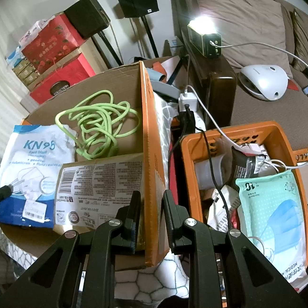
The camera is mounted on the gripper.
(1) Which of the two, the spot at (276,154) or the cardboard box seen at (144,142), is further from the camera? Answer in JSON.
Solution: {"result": "spot at (276,154)"}
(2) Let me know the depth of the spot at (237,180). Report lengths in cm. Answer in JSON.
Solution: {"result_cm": 20.9}
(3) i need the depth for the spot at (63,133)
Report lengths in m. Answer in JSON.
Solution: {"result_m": 0.246}
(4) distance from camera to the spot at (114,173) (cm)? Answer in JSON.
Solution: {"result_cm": 15.1}
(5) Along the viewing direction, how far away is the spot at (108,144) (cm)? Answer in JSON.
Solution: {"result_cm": 19.8}
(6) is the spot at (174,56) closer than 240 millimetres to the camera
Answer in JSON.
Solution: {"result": false}
